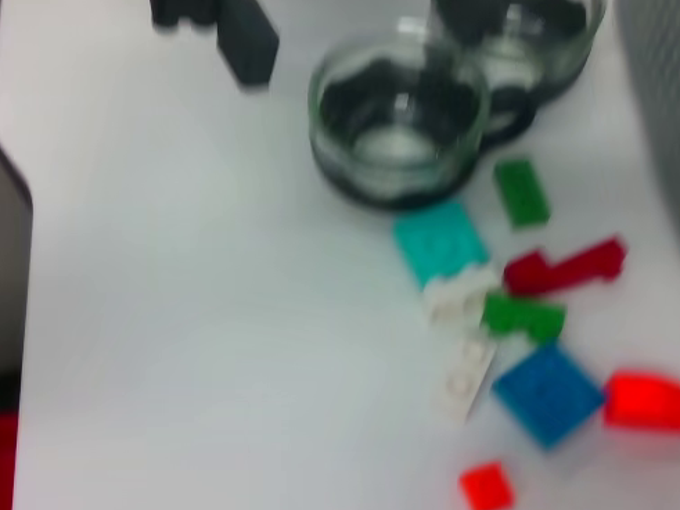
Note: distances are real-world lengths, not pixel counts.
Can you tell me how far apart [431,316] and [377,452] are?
0.061 meters

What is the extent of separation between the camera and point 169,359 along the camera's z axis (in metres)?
0.345

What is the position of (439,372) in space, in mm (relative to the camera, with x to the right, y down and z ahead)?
(40, 47, 338)

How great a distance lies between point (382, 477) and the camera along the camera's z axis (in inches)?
12.48

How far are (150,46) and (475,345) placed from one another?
23.1 centimetres

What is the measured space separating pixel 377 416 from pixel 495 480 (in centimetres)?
5.1

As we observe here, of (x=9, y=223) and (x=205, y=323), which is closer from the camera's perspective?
(x=205, y=323)

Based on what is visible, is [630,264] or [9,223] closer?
[630,264]

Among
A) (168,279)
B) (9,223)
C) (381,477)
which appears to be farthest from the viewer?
(9,223)

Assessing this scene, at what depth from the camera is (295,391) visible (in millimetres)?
336

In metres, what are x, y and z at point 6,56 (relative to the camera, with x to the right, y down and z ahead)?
(-0.171, -0.102, 0.434)

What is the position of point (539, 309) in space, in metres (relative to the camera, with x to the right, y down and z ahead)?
(0.080, 0.022, 0.337)

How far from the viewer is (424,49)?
0.371 meters

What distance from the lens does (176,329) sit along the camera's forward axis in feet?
1.153

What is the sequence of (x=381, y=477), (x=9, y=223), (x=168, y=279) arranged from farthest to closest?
(x=9, y=223) > (x=168, y=279) > (x=381, y=477)

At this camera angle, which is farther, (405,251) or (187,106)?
(187,106)

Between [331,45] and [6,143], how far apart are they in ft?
0.546

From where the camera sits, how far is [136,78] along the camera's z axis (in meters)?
0.423

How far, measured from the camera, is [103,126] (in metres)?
0.408

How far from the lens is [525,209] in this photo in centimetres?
36.7

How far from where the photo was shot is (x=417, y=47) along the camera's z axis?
37.2 centimetres

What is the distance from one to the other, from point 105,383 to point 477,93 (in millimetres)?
195

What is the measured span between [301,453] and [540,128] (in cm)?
19.1
